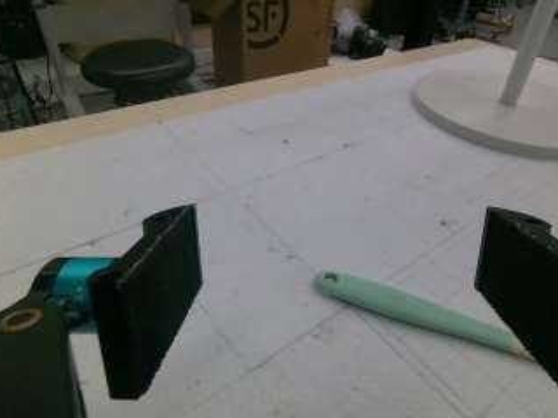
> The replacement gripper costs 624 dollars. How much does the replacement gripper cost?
It costs 624 dollars.
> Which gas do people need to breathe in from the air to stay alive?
Oxygen
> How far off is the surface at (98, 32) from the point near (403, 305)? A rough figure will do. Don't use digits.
one hundred eighty-seven centimetres
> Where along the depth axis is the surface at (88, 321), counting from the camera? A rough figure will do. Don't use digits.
eight centimetres
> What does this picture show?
It shows a close view from a gripper over a white worktable with a pale green handled object lying between its black fingers.
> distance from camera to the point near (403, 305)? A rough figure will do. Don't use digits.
twenty centimetres
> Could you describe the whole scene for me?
A gripper with two black fingers is held over a white, scuffed tabletop marked with faint lines, where a pale green handle with a hole at its end is lying. A round white base with a pole stands on the table at the upper right. Behind the table are a cardboard box, a stool with a dark round seat and some clutter on the floor.
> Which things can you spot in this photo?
I can see two black gripper fingers, a pale green handled object, a white table, a round white stand base, a cardboard box and a dark stool.
